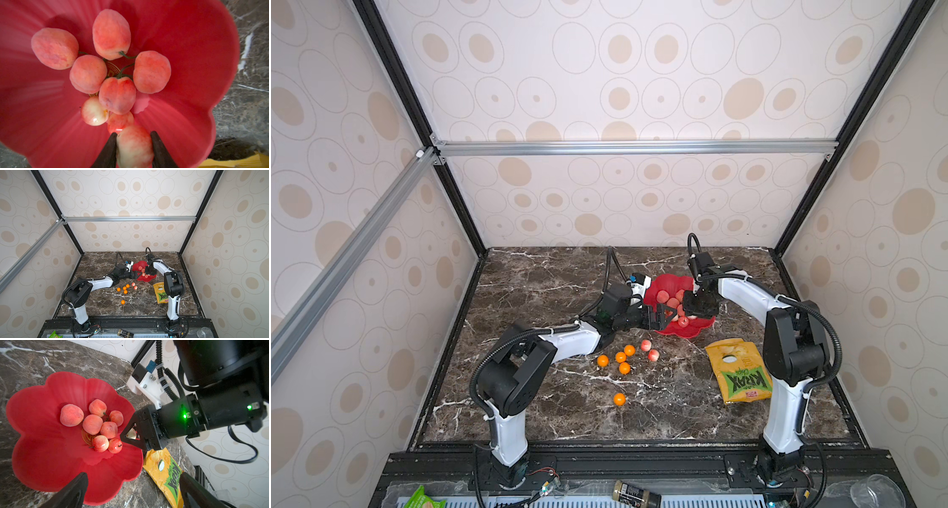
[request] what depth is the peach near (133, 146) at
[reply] Approximately 7.1 centimeters
